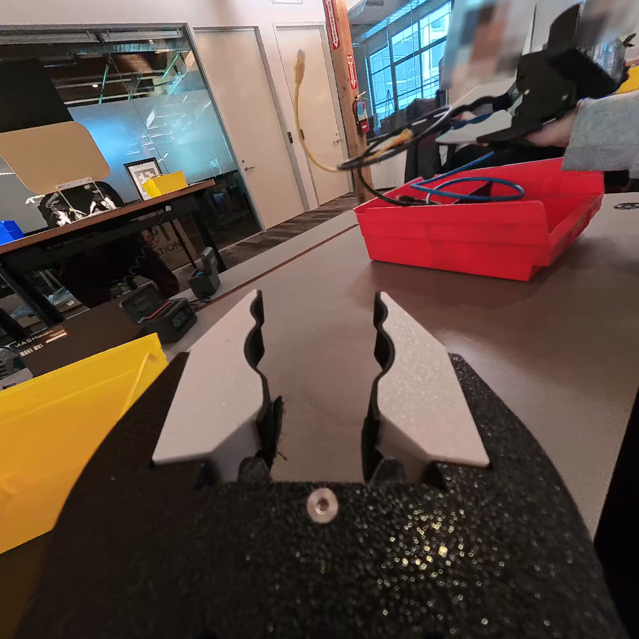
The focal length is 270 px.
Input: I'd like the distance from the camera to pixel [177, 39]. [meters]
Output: It's 3.108 m away.
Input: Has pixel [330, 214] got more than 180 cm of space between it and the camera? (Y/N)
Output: Y
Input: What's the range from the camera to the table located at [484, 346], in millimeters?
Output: Estimated at 273 mm.
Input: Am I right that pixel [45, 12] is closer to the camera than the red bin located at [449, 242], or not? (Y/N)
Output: N
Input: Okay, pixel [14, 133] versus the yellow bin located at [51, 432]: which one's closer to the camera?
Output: Closer: the yellow bin located at [51, 432]
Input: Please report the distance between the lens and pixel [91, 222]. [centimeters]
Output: That's 132.4 cm.
